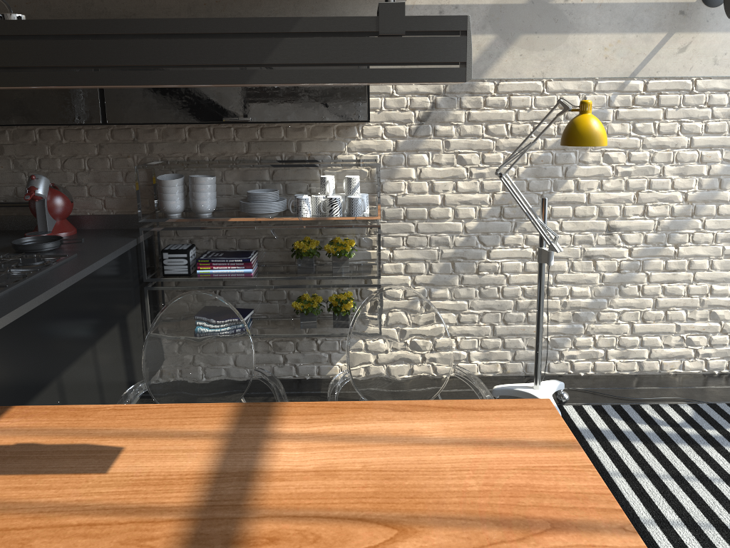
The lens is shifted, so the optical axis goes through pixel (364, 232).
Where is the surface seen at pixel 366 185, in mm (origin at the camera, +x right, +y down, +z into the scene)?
(6, -266, 3511)

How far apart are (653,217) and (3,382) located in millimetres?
3265

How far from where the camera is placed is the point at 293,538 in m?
1.27

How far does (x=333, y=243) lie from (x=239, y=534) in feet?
7.25

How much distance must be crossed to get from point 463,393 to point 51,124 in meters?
2.57

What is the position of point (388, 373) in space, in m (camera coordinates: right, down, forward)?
(0.08, 0.49, 2.21)

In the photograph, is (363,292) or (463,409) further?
(363,292)

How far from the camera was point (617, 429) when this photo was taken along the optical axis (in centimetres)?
311

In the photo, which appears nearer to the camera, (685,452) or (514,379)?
(685,452)

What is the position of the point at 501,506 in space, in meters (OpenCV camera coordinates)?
(0.29, 0.59, 1.36)

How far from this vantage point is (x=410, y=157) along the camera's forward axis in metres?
3.51

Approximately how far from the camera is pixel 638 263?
11.9 feet

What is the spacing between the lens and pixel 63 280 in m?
2.49

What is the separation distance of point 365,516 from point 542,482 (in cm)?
42

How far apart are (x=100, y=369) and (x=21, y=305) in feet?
2.49

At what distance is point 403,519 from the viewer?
1.32 meters

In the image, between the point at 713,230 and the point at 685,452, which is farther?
the point at 713,230

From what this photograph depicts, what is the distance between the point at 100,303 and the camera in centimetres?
284

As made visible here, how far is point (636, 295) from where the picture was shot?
3674 mm

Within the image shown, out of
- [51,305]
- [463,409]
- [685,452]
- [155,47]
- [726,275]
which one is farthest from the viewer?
[726,275]

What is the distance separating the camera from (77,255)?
2.91 m

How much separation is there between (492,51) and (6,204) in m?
2.79

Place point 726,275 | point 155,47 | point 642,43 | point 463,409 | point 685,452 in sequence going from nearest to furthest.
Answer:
point 155,47
point 463,409
point 685,452
point 642,43
point 726,275
